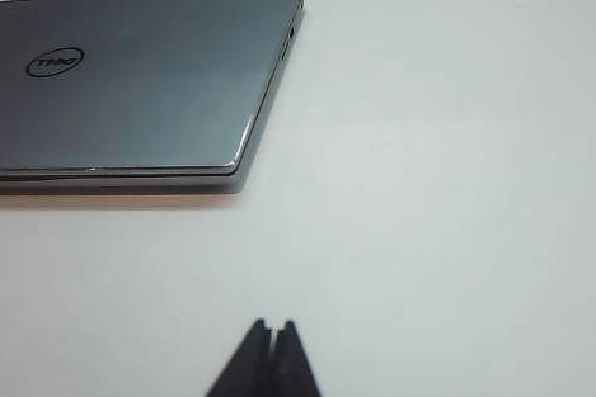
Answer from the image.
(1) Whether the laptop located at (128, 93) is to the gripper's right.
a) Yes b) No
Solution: b) No
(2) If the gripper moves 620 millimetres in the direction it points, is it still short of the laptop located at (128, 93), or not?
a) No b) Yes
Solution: a) No
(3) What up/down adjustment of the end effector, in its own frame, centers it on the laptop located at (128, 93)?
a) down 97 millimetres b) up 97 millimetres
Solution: a) down 97 millimetres
